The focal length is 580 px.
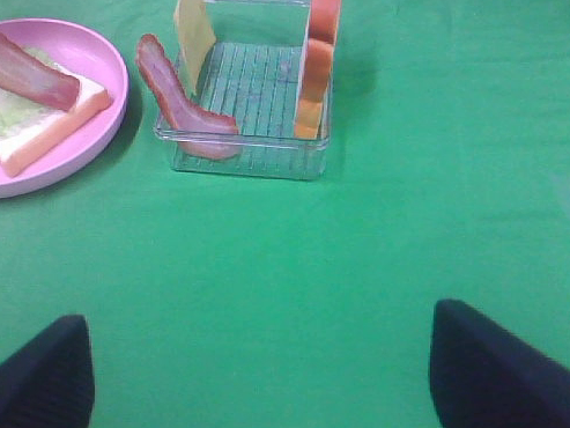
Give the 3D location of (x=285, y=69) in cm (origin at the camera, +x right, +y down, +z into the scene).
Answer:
(0.0, -13.4, 53.5)

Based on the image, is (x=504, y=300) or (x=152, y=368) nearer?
(x=152, y=368)

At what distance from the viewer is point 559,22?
0.59m

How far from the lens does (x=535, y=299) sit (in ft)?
1.30

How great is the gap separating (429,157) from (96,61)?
0.996 ft

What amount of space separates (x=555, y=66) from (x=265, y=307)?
14.26 inches

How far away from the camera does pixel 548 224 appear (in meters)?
0.43

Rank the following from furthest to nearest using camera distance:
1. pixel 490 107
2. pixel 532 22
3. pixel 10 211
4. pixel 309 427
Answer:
pixel 532 22, pixel 490 107, pixel 10 211, pixel 309 427

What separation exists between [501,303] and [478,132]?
6.32 inches

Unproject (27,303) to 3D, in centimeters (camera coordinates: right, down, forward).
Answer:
(-17.3, 6.0, 38.3)

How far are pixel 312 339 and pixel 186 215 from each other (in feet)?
0.44

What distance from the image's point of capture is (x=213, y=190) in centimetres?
44.6

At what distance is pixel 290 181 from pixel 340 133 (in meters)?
0.07

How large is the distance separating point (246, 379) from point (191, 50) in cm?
29.2

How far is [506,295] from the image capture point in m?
0.40

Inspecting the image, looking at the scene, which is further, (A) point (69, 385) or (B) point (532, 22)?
(B) point (532, 22)

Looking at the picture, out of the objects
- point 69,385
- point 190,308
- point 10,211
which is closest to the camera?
point 69,385

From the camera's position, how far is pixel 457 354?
0.360 feet

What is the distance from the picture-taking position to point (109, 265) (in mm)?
402

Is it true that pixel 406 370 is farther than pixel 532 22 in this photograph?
No

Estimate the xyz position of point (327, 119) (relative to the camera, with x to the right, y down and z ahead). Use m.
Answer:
(0.034, -0.075, 0.458)

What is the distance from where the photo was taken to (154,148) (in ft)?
1.54

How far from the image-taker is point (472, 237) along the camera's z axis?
16.78 inches
